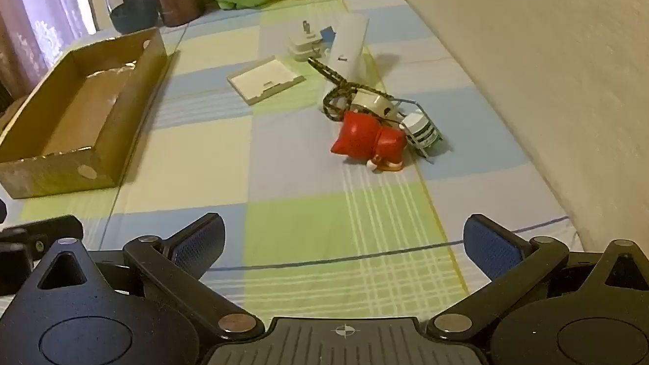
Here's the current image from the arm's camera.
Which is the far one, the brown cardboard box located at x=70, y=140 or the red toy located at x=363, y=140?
the brown cardboard box

